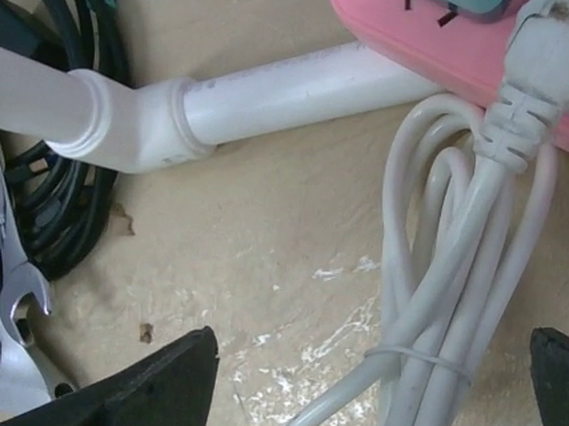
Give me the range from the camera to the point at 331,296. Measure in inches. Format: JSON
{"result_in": 9.0}

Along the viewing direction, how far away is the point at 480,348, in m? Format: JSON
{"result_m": 0.142}

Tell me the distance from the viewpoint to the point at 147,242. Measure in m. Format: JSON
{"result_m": 0.271}

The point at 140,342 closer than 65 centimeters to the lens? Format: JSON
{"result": true}

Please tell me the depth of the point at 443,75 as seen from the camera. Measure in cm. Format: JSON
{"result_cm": 16.1}

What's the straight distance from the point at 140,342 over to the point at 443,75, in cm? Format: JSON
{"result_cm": 18.0}

